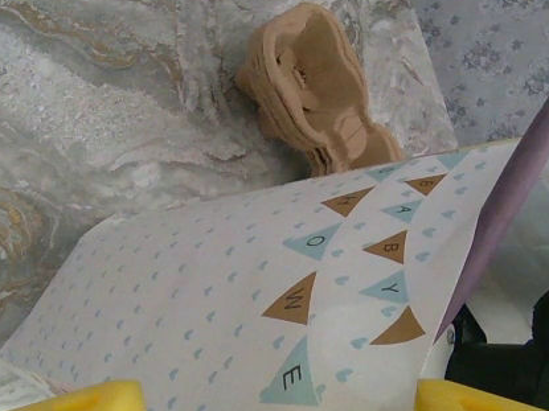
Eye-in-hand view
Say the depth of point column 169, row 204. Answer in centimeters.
36.8 cm
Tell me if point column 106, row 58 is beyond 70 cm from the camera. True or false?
false
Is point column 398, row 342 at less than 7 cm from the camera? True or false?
false
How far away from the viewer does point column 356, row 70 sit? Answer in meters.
0.439 m
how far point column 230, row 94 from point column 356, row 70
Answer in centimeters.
10.8 cm
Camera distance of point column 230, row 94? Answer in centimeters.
42.1 cm
